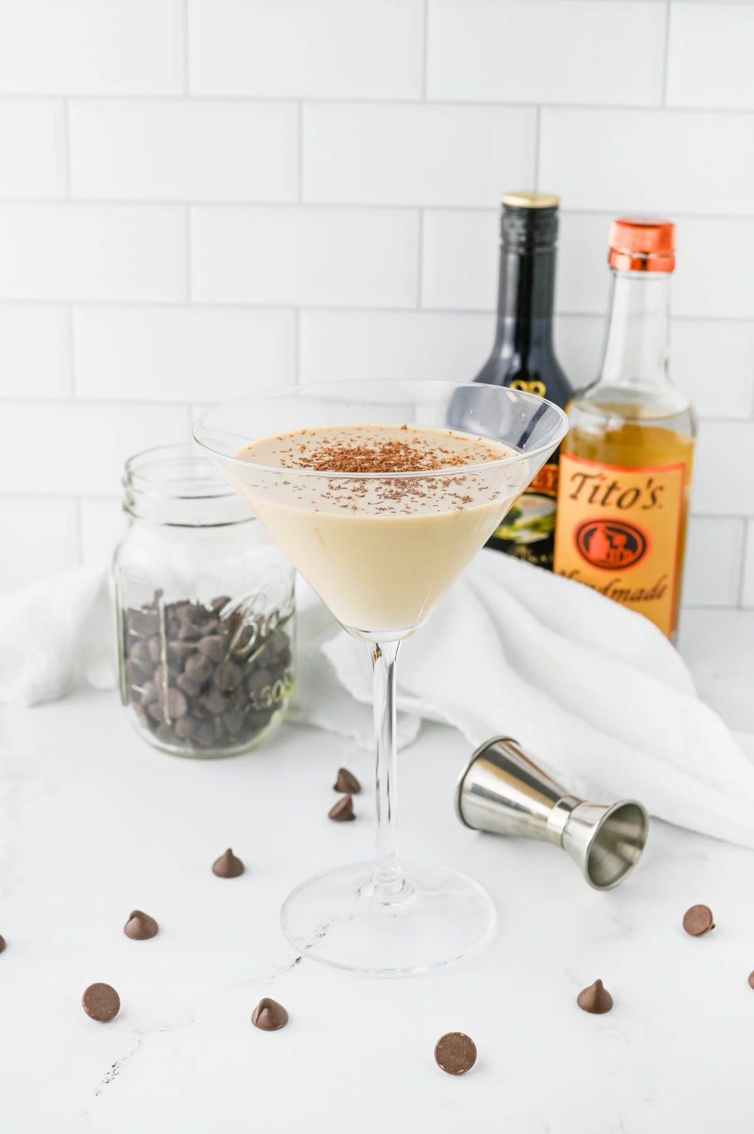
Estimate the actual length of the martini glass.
21.7 centimeters.

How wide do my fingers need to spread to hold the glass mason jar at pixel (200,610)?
7.6 centimeters.

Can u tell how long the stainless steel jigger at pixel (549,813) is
7.7 centimeters.

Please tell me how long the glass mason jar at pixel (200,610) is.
13.5 centimeters.

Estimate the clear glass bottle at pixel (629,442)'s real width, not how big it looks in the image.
5.7 centimeters.

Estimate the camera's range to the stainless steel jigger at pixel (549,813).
71.7 centimeters.

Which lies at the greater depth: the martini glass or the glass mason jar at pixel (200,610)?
The glass mason jar.

